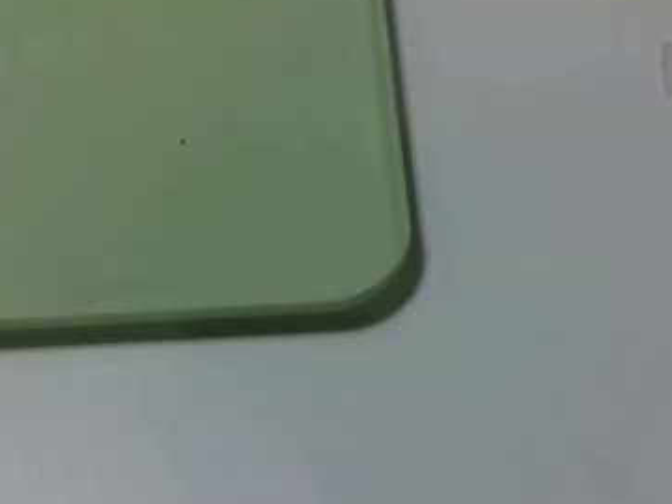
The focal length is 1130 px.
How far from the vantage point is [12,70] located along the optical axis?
18.99 inches

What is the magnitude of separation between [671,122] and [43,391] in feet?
0.89

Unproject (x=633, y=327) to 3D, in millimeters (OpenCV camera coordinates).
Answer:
(109, 28, 415)

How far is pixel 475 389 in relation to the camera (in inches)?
15.80

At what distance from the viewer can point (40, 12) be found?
1.644ft

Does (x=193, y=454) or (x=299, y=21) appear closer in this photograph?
(x=193, y=454)

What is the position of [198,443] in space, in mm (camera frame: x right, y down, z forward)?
(-47, 66, 389)

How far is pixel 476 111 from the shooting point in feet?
1.55

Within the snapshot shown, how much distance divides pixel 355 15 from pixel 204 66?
71mm

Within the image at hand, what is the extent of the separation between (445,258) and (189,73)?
138 millimetres

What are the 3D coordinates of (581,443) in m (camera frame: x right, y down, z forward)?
(0.085, 0.066, 0.389)

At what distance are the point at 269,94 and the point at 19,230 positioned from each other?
0.12 metres

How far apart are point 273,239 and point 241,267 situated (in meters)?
0.02

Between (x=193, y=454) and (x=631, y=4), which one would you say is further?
(x=631, y=4)

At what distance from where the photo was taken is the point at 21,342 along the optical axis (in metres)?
0.41

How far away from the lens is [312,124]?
0.47 m

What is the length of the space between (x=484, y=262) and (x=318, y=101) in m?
0.10

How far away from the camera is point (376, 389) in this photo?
0.40m

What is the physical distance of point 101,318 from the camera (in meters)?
0.41

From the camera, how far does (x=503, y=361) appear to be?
16.04 inches
